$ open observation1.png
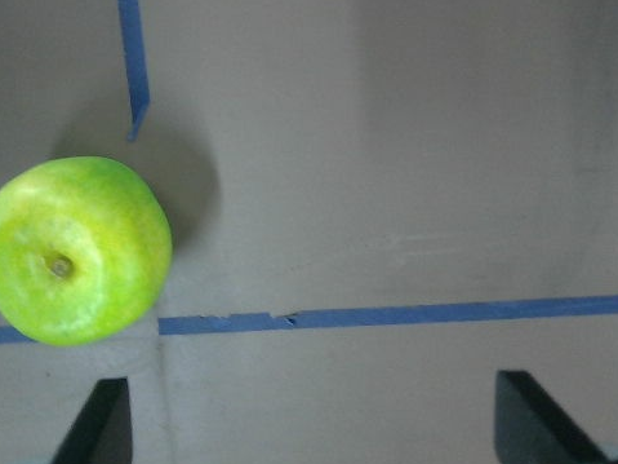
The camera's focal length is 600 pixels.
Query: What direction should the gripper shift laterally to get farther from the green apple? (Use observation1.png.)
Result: Right
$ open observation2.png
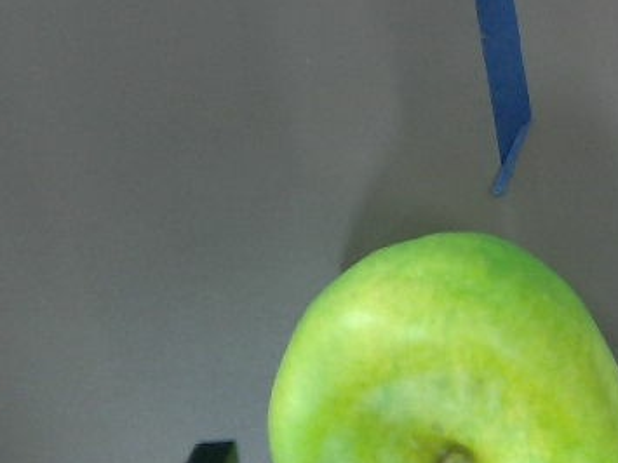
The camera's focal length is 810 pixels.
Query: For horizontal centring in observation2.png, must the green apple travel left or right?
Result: Left
